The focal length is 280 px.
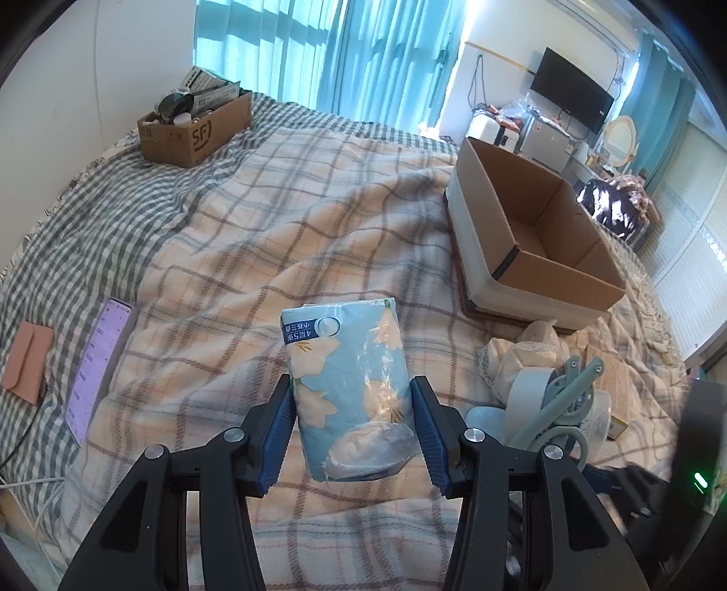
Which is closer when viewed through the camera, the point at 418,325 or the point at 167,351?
the point at 167,351

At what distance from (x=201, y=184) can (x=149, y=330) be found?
0.697 ft

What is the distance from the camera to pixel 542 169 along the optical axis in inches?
12.02

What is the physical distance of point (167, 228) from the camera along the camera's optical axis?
0.25m

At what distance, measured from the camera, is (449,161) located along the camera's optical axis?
45.9 centimetres

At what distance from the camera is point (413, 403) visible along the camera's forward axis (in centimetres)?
10.3

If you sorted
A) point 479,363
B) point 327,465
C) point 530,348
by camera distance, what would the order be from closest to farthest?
point 327,465 → point 530,348 → point 479,363

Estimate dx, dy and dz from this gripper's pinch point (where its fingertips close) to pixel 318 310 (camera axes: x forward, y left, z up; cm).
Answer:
(-1.9, 1.3, 3.5)

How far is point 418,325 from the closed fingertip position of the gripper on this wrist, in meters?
0.15

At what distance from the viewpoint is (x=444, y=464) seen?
6.7 centimetres

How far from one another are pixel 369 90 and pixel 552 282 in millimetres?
2253

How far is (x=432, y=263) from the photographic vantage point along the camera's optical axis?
0.30 metres

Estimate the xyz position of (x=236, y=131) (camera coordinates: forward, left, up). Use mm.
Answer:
(452, 238, 370)

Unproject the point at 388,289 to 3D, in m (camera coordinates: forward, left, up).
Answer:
(0.268, -0.034, 0.021)

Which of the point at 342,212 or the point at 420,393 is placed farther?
the point at 342,212

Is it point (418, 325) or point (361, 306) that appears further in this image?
point (418, 325)

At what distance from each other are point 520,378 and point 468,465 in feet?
0.55

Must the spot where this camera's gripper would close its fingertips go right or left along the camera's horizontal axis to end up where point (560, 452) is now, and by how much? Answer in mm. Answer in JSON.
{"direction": "right", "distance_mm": 61}

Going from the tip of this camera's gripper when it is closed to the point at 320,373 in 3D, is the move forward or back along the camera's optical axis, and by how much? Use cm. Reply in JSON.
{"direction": "back", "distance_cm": 2.9}

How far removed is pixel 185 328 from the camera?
19.8 cm

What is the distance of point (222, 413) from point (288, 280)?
5.28 inches

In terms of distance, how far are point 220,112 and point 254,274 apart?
1.270 ft

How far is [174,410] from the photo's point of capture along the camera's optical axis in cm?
15.0

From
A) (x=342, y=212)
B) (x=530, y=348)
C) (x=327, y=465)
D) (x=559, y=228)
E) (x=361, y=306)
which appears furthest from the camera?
(x=559, y=228)

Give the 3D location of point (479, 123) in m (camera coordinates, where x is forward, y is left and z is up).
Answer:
(1.437, -0.856, 1.272)

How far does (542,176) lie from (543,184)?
15mm

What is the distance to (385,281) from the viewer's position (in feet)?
0.90
